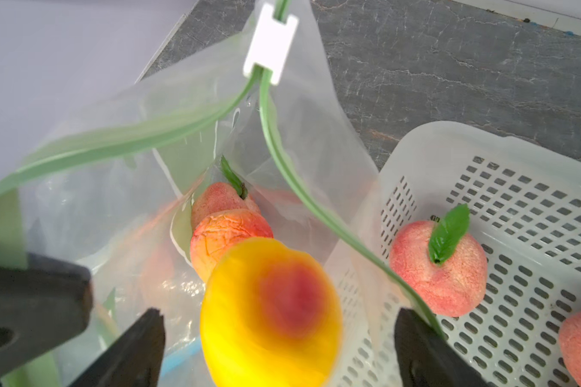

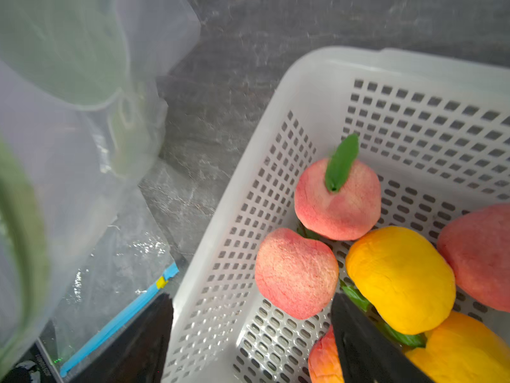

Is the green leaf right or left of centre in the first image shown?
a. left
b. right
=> b.
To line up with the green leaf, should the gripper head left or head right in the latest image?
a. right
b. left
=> a.
